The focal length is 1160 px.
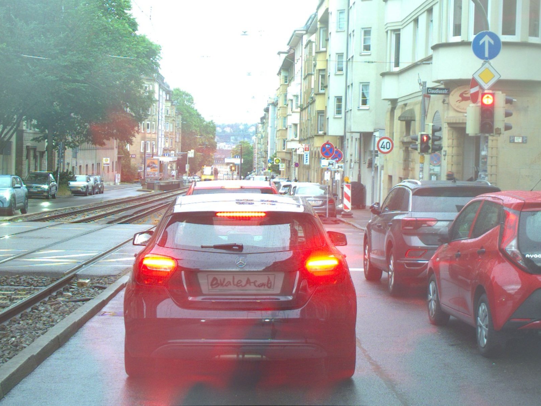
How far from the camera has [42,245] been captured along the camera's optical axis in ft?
79.5

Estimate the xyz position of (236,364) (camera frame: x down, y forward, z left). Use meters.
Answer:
(1.18, 8.49, 0.25)

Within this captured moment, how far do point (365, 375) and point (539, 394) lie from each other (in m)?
1.37

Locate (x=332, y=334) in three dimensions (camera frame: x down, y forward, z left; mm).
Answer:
(944, 8402, -448)

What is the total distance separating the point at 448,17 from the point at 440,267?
93.8 ft

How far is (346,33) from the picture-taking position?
73.5 meters

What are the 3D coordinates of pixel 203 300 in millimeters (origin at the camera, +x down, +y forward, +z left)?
(704, 8428, 488)

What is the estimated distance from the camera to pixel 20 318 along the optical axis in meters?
13.1

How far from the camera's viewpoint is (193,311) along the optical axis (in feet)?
27.6

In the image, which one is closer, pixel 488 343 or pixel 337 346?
pixel 337 346

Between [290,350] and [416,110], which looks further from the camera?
[416,110]

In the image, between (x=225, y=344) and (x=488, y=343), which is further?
(x=488, y=343)

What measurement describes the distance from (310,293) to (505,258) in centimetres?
240

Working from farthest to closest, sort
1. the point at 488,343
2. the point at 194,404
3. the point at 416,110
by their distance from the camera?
the point at 416,110 > the point at 488,343 > the point at 194,404

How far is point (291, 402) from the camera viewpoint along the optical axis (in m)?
8.27

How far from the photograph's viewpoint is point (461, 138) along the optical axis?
118 ft

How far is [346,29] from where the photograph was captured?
73.5 metres

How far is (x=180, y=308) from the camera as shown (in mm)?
8382

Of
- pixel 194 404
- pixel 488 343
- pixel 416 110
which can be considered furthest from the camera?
pixel 416 110

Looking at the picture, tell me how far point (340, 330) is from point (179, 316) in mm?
1173

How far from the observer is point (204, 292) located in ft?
27.5

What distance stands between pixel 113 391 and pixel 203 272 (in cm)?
108

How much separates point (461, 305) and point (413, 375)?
2.33m
